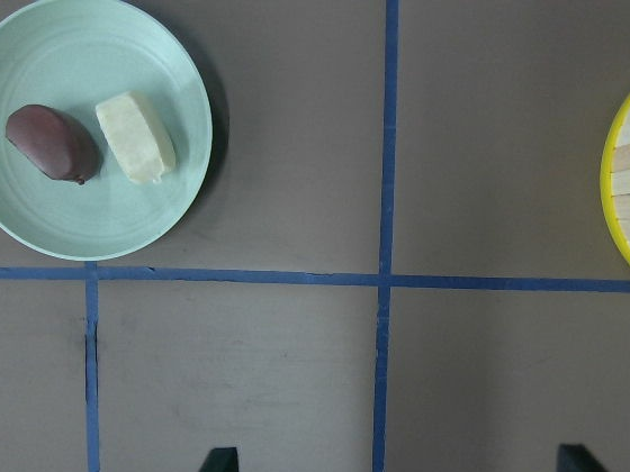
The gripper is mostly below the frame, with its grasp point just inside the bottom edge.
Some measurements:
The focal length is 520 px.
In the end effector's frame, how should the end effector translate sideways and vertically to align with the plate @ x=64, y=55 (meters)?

left: 0.243 / up: 0.202

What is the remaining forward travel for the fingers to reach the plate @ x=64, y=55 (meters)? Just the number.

0.275

